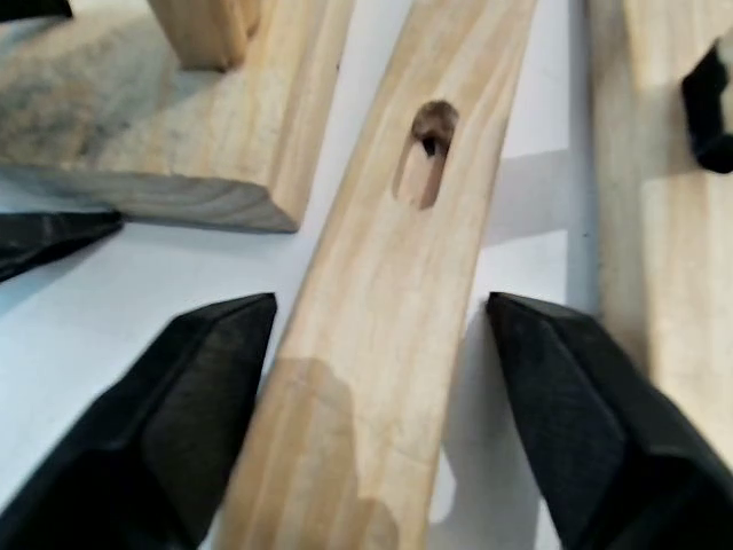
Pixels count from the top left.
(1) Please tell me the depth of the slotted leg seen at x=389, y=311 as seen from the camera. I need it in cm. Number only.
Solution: 7.9
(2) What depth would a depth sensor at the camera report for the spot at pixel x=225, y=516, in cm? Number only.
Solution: 6.6
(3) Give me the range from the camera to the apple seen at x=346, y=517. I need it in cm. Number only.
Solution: not found
